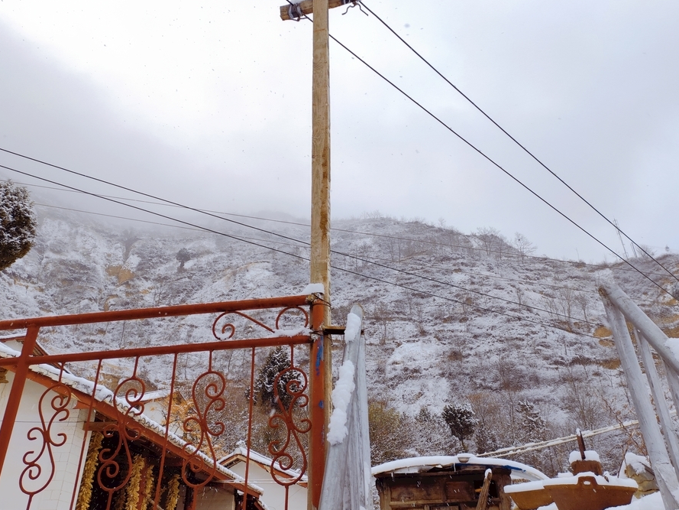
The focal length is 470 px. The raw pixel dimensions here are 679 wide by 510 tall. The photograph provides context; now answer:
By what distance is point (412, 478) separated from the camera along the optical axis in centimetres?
948

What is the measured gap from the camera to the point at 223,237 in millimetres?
78083

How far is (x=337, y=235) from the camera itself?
77255mm

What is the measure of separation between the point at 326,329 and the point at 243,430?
97.1 ft

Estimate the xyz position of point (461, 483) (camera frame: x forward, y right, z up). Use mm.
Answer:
(9401, 2408, -4504)

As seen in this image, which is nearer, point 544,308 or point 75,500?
point 75,500

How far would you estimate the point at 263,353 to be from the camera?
3641 centimetres

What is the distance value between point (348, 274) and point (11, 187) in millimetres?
46572

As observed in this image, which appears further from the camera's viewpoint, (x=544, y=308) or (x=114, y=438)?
(x=544, y=308)

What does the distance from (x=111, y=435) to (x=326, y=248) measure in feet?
20.4

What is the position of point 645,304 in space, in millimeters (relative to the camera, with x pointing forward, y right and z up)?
(43401, 27964, -4523)

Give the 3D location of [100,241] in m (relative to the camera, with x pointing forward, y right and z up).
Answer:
(73.13, -37.92, 2.19)

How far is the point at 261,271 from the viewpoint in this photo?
6160 cm

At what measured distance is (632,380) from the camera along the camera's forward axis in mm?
2298

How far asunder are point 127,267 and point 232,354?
115ft

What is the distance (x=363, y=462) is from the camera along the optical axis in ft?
7.87

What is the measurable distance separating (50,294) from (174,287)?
14022 mm

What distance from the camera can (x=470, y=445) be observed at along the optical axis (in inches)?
1014

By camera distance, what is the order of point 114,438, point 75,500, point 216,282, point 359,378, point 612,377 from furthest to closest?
point 216,282 → point 612,377 → point 114,438 → point 75,500 → point 359,378

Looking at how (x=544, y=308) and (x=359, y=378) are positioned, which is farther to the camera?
(x=544, y=308)

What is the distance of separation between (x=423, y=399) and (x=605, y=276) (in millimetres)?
34283

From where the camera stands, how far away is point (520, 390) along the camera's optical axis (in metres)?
35.1

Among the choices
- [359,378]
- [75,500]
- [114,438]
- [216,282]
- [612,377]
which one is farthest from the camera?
[216,282]
